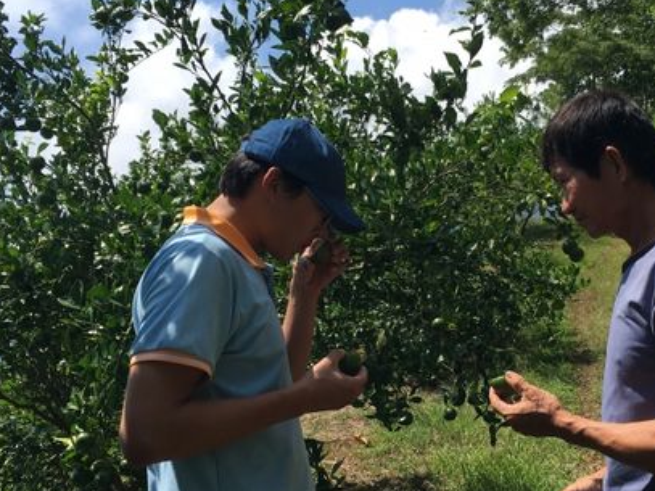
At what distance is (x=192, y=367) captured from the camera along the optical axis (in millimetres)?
1460

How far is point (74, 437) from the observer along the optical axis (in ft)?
8.52

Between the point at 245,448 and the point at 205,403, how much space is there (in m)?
0.18

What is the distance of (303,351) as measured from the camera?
211 centimetres

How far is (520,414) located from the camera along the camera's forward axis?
1.63 metres

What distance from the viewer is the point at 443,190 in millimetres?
3304

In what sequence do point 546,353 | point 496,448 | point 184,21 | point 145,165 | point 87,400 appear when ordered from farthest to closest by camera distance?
point 546,353, point 496,448, point 145,165, point 184,21, point 87,400

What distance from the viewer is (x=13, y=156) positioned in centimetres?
367

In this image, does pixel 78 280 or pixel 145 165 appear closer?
pixel 78 280

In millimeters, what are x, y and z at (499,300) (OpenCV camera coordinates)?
(809, 256, 3492)

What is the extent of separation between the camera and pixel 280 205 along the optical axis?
1744 millimetres

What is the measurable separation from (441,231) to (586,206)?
59.1 inches

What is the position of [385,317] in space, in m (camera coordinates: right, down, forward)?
(0.26, 0.33, 3.39)

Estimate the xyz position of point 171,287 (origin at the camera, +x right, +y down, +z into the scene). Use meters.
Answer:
(-0.30, 0.08, 1.52)

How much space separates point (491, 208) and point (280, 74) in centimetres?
117

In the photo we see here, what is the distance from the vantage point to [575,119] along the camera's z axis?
162 cm

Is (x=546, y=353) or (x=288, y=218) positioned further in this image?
(x=546, y=353)

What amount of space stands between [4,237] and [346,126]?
156cm

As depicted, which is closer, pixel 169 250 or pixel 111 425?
pixel 169 250

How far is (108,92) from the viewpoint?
13.2ft

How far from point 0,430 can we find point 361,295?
1.91m

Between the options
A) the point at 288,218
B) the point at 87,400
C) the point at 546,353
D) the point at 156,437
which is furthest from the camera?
the point at 546,353

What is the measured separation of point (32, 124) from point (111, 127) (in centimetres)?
41
